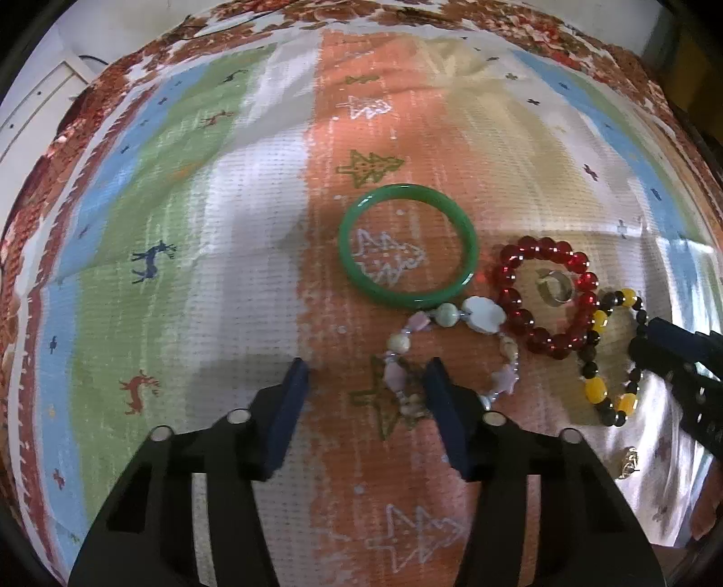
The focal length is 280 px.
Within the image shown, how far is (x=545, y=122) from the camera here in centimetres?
18.8

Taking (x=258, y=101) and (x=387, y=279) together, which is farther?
(x=258, y=101)

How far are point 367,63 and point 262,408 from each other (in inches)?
12.72

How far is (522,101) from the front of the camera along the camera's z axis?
202mm

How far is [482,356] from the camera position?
0.392 ft

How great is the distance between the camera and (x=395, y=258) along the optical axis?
0.14 metres

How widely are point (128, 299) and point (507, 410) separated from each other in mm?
220

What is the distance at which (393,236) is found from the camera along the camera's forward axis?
143 mm

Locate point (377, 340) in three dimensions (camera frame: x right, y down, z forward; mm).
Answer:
(5, 19, 122)

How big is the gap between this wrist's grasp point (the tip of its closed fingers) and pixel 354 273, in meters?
0.05

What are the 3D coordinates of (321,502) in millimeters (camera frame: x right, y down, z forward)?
(-19, 85, 92)

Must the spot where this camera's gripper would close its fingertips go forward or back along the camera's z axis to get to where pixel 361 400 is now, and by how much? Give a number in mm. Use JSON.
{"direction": "back", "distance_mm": 19}

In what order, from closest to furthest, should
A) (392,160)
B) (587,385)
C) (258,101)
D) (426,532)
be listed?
(426,532) < (587,385) < (392,160) < (258,101)

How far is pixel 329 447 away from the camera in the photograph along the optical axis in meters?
0.10

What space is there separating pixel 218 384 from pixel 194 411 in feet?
0.07

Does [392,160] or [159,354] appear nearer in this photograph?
[159,354]

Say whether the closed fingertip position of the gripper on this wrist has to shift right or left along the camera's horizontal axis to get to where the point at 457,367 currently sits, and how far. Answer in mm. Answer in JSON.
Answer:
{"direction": "right", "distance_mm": 41}

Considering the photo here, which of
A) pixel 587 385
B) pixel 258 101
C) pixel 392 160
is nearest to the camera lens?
pixel 587 385

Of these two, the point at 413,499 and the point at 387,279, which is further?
the point at 387,279

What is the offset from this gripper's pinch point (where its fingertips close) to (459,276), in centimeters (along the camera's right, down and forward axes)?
(4.6, -4.6, 0.1)

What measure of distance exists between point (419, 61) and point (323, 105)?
0.499 feet

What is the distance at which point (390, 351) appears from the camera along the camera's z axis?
11.9 centimetres

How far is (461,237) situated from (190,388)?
0.16 metres

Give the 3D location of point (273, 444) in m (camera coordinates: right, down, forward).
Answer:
(-0.027, 0.043, 0.070)

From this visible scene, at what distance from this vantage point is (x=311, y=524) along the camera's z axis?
0.09 m

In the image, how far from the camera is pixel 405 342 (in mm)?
119
